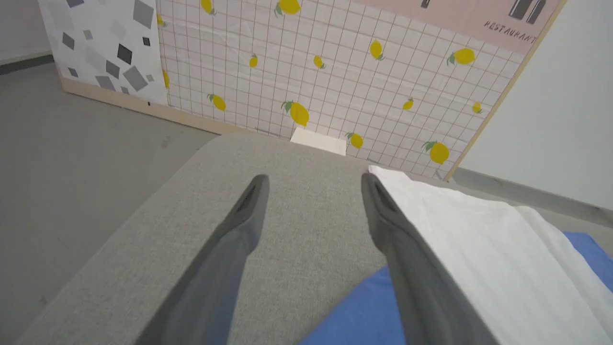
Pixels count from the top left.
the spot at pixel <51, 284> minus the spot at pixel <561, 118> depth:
-17.9 in
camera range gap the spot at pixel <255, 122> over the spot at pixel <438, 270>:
37.2 in
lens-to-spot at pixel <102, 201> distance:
27.9 in
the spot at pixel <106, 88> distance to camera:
41.2 in
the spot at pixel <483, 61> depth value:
29.6 in
